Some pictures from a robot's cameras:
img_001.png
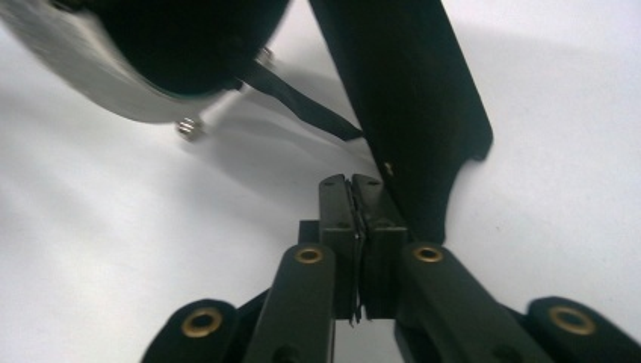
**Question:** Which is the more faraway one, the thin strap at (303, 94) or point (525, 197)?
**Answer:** the thin strap at (303, 94)

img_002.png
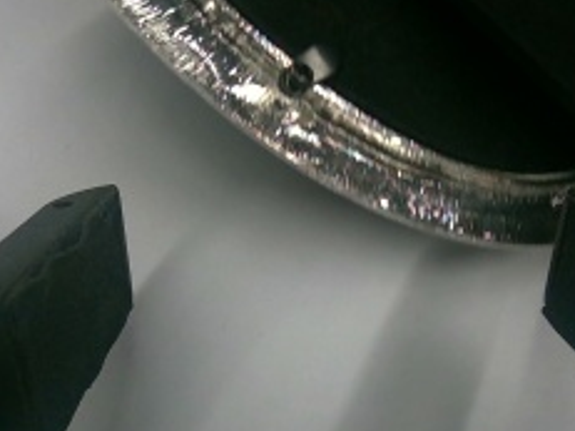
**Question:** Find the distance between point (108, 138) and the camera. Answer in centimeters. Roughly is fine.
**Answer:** around 13 centimetres

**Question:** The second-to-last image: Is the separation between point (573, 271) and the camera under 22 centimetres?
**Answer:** yep

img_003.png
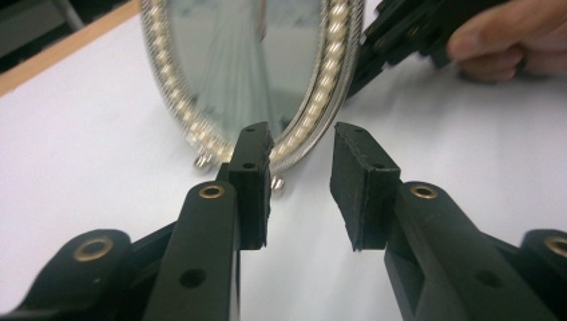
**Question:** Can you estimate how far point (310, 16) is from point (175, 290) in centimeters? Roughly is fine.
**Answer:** around 14 centimetres

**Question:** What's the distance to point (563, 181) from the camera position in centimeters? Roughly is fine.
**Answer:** around 17 centimetres

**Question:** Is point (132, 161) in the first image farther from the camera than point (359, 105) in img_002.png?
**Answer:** yep

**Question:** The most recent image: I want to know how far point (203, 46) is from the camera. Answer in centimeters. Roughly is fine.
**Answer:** around 18 centimetres

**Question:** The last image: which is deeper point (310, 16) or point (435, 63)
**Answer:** point (435, 63)

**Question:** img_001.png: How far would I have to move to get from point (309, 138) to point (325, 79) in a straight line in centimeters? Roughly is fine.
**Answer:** around 4 centimetres

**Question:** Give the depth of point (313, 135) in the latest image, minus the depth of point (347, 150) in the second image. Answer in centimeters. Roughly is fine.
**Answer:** 4 centimetres

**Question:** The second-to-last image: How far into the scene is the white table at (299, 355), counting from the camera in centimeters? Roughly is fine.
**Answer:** around 11 centimetres

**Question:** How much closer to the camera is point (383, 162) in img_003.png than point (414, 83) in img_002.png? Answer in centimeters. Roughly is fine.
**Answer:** 4 centimetres

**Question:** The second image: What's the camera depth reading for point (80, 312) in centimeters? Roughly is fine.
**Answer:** around 8 centimetres

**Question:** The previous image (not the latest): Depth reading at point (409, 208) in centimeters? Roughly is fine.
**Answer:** around 11 centimetres

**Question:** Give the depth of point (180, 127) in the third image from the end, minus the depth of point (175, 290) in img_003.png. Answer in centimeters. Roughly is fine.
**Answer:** 11 centimetres

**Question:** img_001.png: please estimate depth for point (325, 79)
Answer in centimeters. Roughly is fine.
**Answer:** around 17 centimetres

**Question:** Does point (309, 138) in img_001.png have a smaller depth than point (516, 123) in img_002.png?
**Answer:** nope

